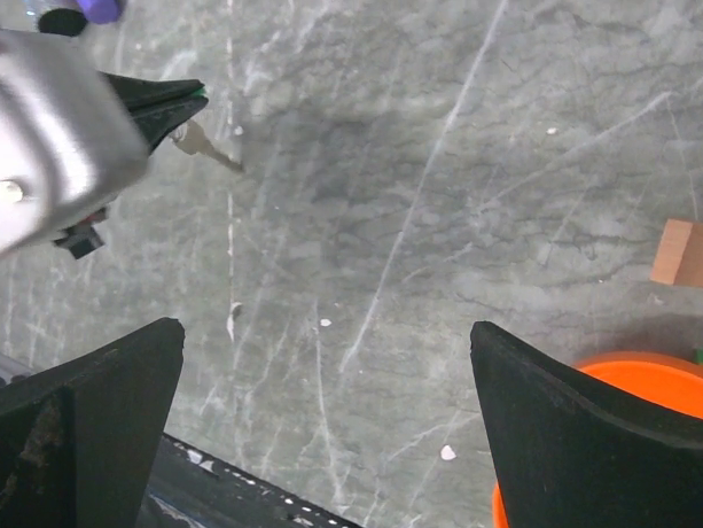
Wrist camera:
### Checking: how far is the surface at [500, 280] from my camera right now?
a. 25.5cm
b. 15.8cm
a

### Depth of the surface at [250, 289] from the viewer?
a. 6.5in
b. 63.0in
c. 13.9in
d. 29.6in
c

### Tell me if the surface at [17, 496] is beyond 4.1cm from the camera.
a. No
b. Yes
b

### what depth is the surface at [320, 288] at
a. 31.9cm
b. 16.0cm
a

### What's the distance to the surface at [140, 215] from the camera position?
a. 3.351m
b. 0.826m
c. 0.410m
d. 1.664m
c

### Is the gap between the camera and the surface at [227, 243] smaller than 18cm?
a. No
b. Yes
a

